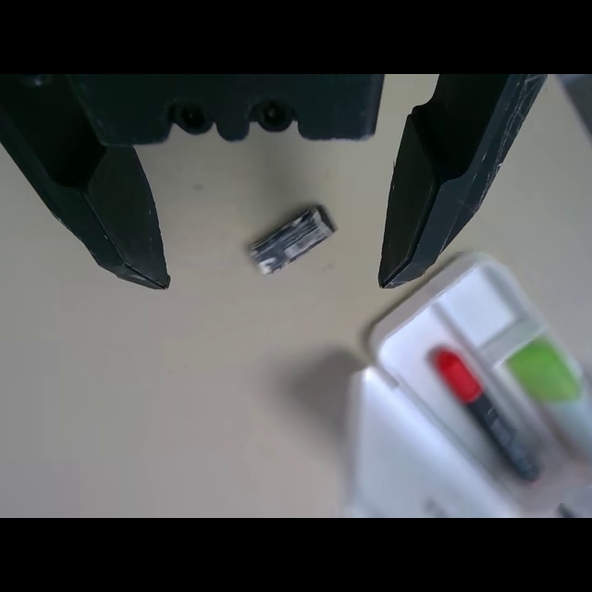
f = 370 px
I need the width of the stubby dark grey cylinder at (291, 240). About 1.7 cm.
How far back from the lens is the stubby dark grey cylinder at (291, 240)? Approximately 17.7 cm.
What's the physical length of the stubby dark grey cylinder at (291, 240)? I'd say 4.3 cm.
